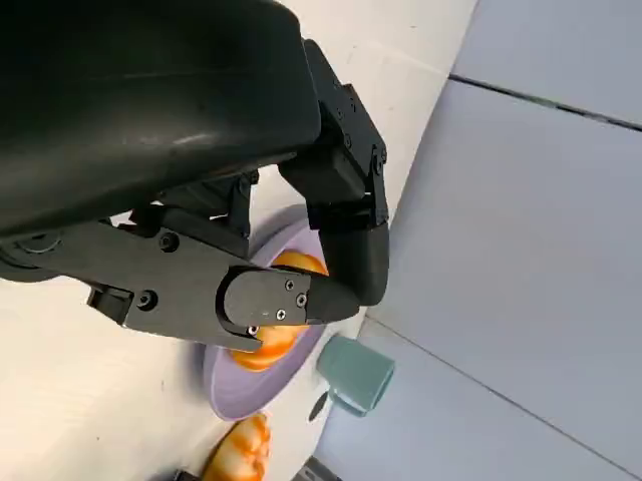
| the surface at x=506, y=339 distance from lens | 54.6 centimeters |
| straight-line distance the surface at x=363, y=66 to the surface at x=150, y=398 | 30.0 centimeters |
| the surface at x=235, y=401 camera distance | 35.0 centimeters |
